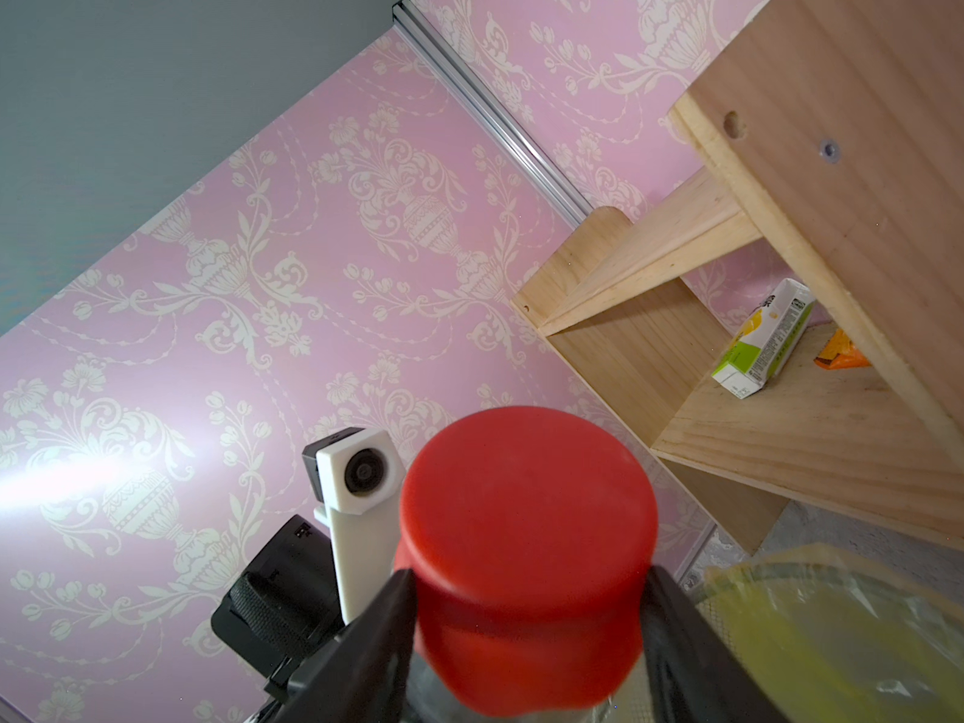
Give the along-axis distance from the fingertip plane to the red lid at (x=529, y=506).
0.2 inches

